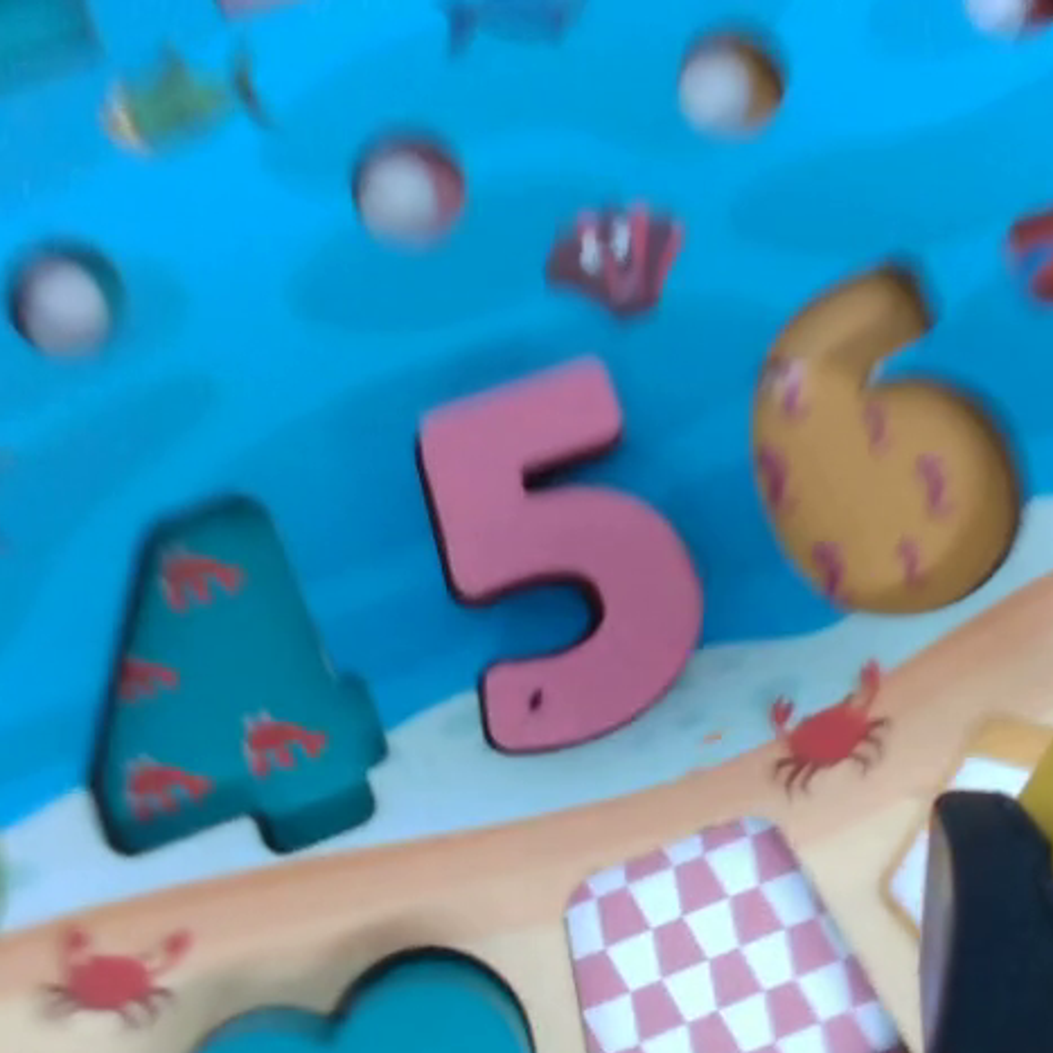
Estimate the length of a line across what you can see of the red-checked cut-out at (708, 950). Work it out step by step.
Actual size ~ 3.1 cm
Endpoints: (569, 950), (848, 950)
Apparent size = 848 - 569 = 279 px
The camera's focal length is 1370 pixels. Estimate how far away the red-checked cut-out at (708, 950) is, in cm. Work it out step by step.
Depth = focal length * actual size / apparent size = 1370 * 3.1 / 279 = 15.2 cm
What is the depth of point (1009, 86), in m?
0.16
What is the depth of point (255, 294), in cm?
14.9
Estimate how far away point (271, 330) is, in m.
0.15
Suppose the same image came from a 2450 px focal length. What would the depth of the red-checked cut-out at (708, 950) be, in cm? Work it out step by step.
Depth = focal length * actual size / apparent size = 2450 * 3.1 / 279 = 27.2 cm
